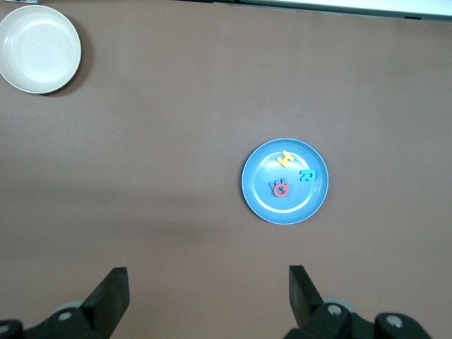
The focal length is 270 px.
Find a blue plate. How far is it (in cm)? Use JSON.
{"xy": [284, 176], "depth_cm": 64.0}
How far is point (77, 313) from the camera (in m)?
0.105
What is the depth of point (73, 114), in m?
0.645
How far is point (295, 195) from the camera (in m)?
0.641
